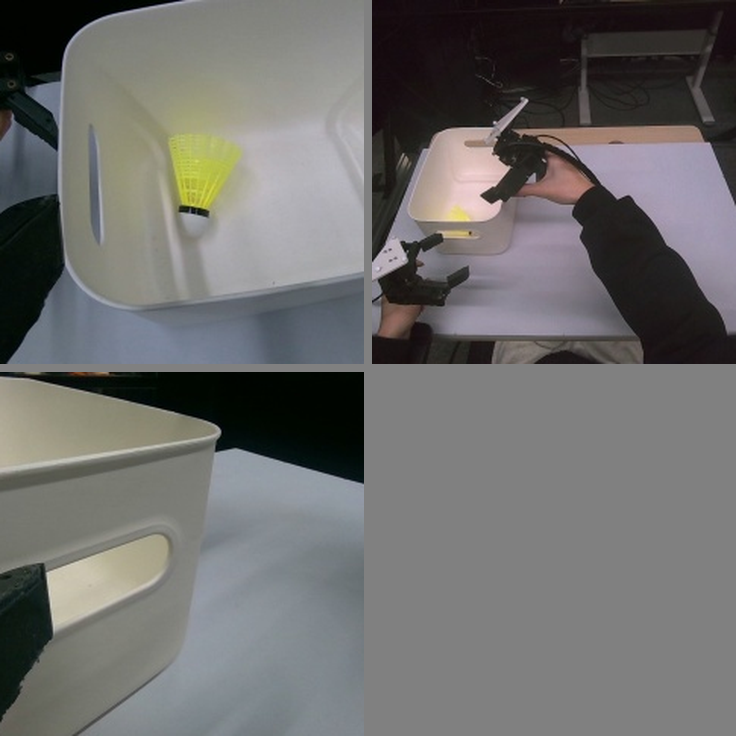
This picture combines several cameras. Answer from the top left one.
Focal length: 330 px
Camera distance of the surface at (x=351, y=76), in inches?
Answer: It's roughly 11.4 inches from the lens.
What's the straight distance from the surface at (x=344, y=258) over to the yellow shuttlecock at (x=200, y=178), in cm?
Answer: 13.7 centimetres or so.
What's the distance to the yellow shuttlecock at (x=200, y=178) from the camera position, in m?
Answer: Looks like 0.272 metres.
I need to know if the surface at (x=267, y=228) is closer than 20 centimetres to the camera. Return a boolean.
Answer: False
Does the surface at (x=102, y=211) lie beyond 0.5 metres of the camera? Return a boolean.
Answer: False
